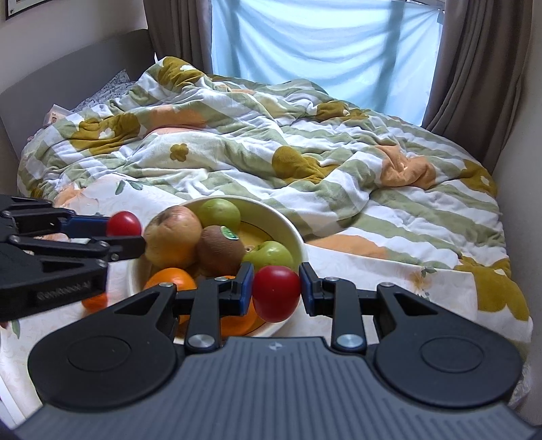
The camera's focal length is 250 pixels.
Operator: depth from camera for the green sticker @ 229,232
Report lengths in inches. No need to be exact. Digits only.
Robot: 10
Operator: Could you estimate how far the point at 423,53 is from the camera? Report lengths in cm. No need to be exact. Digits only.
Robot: 90
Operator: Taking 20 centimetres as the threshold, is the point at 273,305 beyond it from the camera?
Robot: No.
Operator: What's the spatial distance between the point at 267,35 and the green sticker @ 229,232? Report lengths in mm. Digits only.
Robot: 1355
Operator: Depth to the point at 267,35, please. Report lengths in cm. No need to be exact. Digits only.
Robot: 116
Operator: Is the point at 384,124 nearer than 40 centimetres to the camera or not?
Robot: No.
